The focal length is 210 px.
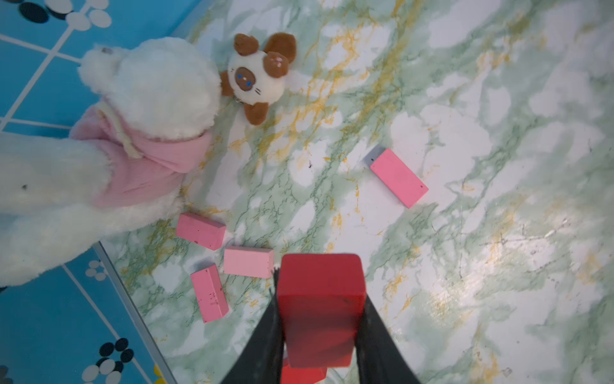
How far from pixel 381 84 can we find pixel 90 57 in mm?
281

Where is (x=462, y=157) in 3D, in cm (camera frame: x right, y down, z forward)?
(16.3, -2.4, 24.1)

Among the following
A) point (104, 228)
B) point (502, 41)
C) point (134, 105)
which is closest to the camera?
point (134, 105)

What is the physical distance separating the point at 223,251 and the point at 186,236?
1.97 inches

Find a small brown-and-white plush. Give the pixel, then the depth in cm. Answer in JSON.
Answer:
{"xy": [259, 76], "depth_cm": 25.1}

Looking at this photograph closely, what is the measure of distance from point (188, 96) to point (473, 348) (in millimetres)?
379

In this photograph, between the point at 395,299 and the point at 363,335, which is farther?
the point at 395,299

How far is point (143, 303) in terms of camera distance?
0.301 metres

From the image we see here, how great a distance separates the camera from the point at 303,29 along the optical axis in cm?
27.9

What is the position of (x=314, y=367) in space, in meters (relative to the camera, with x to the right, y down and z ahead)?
(-0.001, 0.076, 0.093)

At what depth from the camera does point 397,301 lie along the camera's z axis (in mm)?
247

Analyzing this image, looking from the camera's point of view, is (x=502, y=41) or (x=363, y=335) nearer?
(x=363, y=335)

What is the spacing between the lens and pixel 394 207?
0.250m

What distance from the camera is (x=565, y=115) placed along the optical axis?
22.4 cm

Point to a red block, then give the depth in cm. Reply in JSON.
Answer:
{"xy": [320, 309], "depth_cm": 7.4}

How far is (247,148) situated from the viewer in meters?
0.284

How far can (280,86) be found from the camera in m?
0.259

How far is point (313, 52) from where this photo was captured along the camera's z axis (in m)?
0.276

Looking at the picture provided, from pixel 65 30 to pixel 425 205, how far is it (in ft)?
1.591
